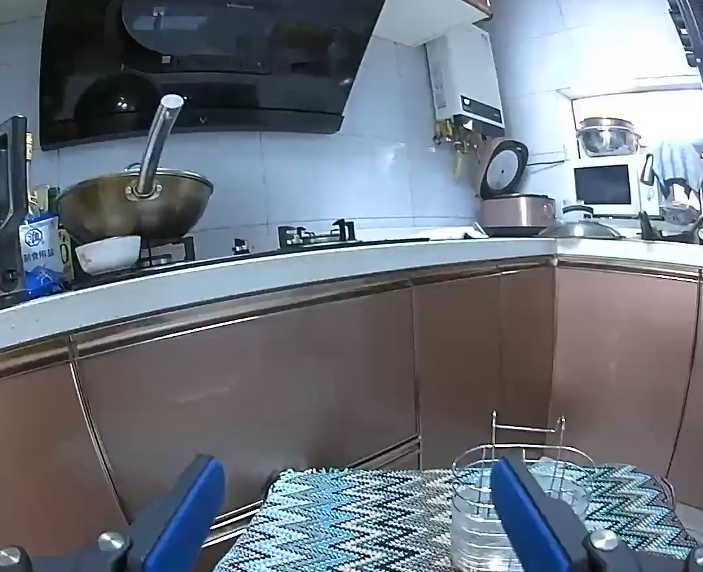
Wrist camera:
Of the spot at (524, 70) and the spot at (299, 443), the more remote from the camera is the spot at (524, 70).
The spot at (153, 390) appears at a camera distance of 18 inches.
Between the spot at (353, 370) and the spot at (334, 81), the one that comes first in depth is the spot at (353, 370).
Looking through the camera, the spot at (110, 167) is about 35 inches away.
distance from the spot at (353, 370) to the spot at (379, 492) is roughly 8 inches
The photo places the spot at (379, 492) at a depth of 20 inches.
